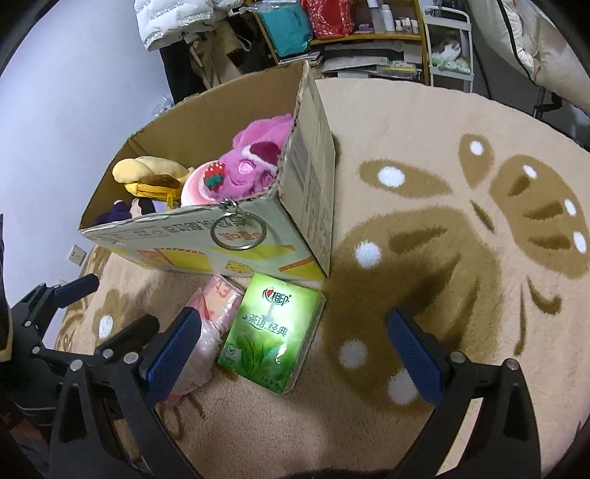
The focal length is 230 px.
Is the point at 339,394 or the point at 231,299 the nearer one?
the point at 339,394

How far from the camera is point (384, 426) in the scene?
10.7 centimetres

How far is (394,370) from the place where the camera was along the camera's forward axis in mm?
126

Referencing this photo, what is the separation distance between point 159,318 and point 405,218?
10.42 inches

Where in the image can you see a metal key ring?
(238, 230)

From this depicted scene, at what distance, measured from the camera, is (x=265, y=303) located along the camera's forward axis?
0.149 metres

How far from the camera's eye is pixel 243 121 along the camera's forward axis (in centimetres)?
20.2

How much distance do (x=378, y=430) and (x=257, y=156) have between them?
190mm

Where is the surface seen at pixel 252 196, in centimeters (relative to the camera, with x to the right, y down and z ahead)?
(-1.6, -1.8, 8.4)

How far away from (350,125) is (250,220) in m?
0.235

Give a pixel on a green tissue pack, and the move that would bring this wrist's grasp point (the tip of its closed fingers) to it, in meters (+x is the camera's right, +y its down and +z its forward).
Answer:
[271, 329], offset (-0.016, 0.019, 0.011)

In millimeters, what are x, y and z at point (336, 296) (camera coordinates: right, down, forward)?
(32, 39, 166)

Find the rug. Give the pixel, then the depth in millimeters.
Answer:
(423, 177), 187 millimeters

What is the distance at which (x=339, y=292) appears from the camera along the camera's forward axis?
0.167 meters

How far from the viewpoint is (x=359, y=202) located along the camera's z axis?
197 mm

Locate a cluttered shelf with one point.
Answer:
(353, 37)

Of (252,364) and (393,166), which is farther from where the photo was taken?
(393,166)

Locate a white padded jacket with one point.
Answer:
(173, 18)

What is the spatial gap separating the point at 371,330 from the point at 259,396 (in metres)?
0.098

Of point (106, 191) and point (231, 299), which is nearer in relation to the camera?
point (231, 299)

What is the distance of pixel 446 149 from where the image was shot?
19.5 cm

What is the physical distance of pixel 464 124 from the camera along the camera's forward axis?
207 millimetres
